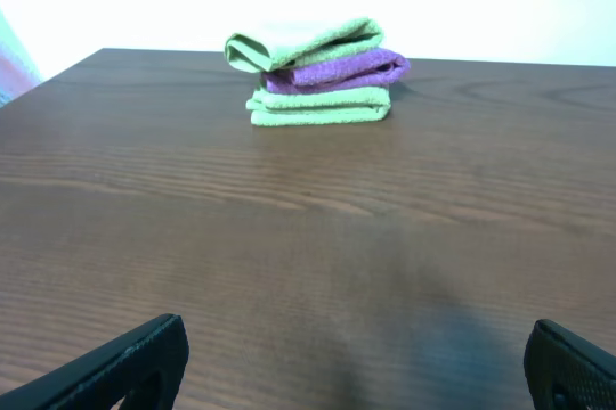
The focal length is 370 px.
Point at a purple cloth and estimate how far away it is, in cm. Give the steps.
Position in the image: (374, 67)
Edge pixels: (267, 89), (407, 61)
Span in the image = sqrt((407 - 267)**2 + (89 - 61)**2) = 143 px
Actual span ~ 16.2 cm
Depth = focal length * actual span / span in the image = 370 * 16.2 / 143 = 41.9 cm
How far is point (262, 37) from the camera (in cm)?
35.7
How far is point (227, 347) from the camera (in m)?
0.237
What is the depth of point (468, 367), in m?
0.224
